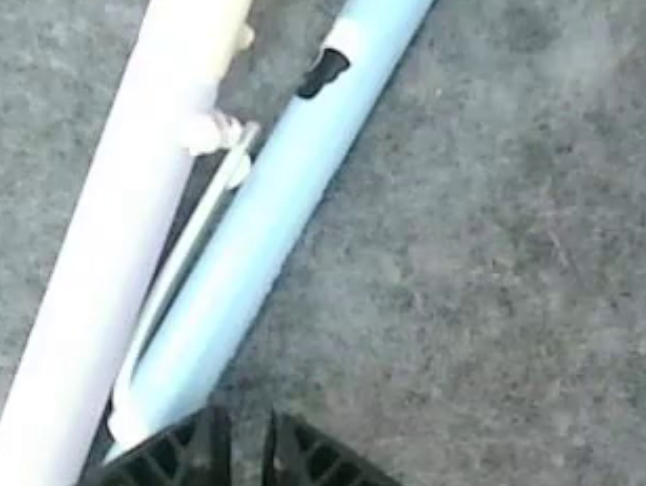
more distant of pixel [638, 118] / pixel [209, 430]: Pixel [638, 118]
